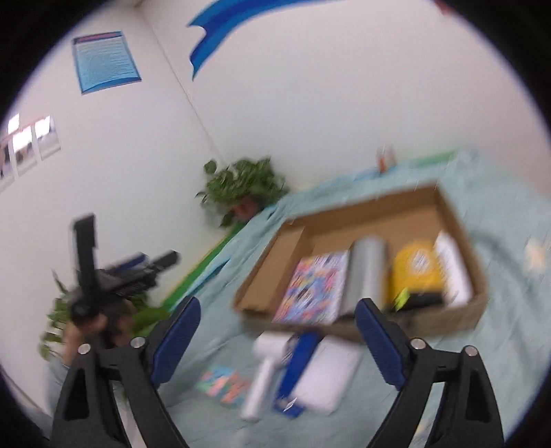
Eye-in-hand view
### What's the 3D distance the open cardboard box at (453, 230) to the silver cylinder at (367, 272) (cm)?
approx. 19.5 centimetres

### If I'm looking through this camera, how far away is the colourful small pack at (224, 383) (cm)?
approx. 32.9 centimetres

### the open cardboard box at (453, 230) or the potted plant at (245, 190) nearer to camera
the open cardboard box

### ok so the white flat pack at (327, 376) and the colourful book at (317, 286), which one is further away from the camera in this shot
the colourful book

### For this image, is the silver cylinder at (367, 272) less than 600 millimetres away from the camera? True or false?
true

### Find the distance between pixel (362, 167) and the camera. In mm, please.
approx. 970 millimetres

